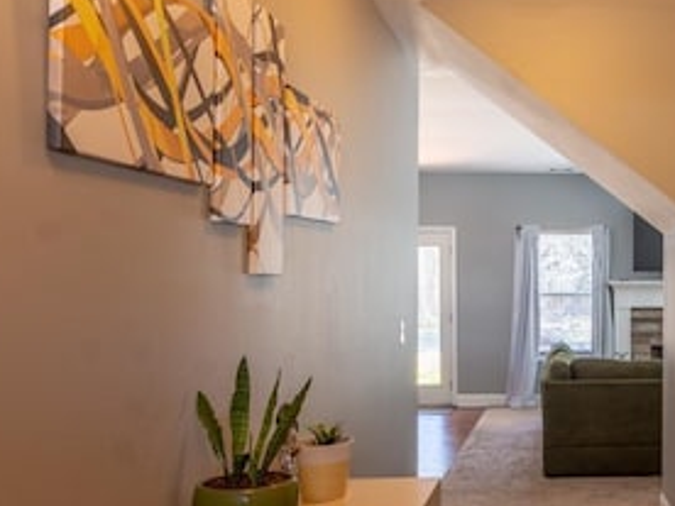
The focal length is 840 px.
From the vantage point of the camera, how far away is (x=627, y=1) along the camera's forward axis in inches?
149

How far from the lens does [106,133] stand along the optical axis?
1508mm

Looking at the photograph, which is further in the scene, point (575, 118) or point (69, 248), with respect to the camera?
point (575, 118)

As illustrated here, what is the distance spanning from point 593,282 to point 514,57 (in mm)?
5922

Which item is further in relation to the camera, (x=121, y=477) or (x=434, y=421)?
(x=434, y=421)

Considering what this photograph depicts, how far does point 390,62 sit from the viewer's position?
164 inches

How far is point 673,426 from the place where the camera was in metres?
4.36

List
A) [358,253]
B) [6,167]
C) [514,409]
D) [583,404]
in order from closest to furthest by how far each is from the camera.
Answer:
[6,167] → [358,253] → [583,404] → [514,409]

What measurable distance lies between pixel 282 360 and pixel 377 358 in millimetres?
1254

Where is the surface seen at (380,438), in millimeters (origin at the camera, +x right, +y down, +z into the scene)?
(204, 842, 3818)

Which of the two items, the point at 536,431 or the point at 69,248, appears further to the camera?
the point at 536,431

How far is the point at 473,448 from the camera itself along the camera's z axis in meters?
6.94

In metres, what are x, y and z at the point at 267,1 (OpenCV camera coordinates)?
(-0.19, -0.73, 2.48)

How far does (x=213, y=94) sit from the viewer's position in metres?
1.95

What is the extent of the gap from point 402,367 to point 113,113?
297cm

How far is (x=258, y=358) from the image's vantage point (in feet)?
7.80

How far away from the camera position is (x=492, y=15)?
396cm

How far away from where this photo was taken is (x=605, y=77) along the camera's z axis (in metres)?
3.89

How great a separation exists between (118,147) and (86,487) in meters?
0.60

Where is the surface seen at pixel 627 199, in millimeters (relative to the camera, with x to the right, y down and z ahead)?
(1688, -313, 4721)

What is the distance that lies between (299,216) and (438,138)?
507 cm

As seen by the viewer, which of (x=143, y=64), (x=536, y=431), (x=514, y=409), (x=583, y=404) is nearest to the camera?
(x=143, y=64)

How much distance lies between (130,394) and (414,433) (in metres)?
3.21
